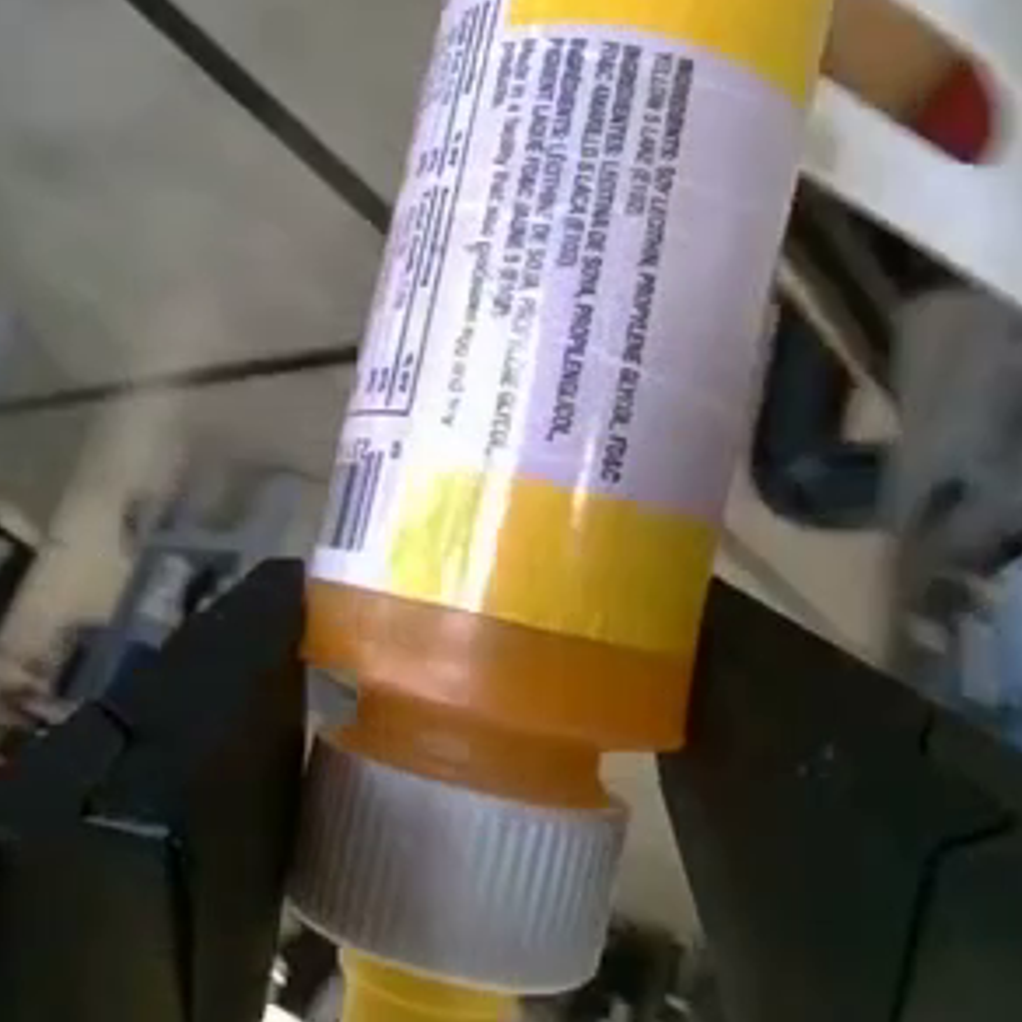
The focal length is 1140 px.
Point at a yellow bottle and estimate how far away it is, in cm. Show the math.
Location: (586, 264)
Opposite edges: (357, 377), (734, 459)
Apparent size = √((734 - 357)² + (459 - 377)²) = 386 px
Physical size ≈ 3.0 cm
Depth = focal length × physical size / apparent size = 1140 × 3.0 / 386 = 8.9 cm
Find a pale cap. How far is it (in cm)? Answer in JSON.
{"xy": [442, 866], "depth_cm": 8.0}
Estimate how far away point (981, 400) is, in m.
0.191
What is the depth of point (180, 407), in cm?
302.3
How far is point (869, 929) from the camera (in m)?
0.064
